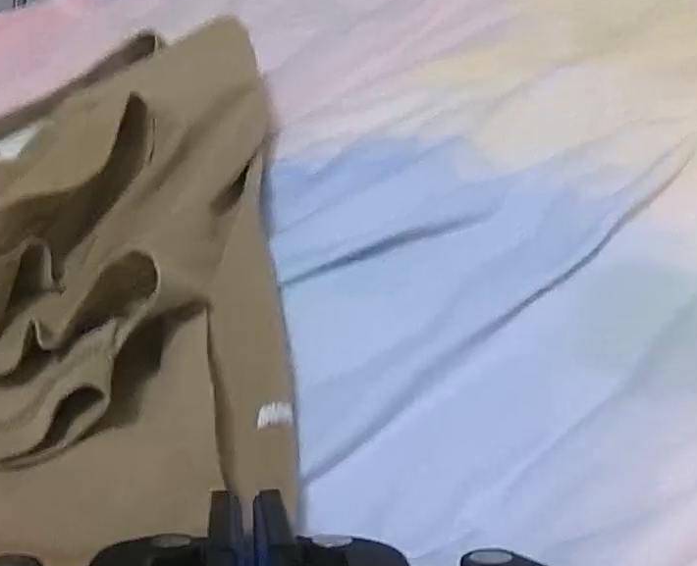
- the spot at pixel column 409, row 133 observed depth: 33 cm
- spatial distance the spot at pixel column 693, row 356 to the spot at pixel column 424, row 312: 9 cm
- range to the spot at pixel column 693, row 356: 22 cm
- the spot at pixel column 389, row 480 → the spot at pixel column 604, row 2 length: 36 cm
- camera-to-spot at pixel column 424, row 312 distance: 25 cm
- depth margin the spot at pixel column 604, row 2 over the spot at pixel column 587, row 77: 7 cm
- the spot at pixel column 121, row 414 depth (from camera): 18 cm
